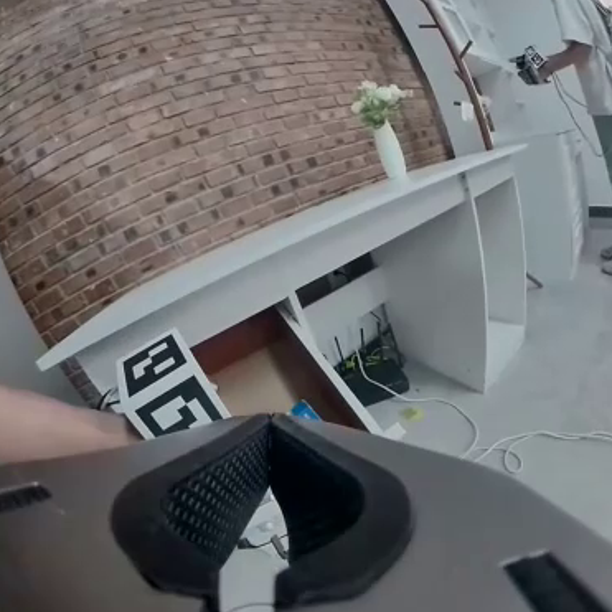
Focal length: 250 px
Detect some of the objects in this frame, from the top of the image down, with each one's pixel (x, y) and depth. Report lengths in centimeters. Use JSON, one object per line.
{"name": "white flower bouquet", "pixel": [375, 104], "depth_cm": 59.9}
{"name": "white vase", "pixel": [388, 145], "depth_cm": 68.2}
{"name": "white desk", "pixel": [446, 243], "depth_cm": 59.7}

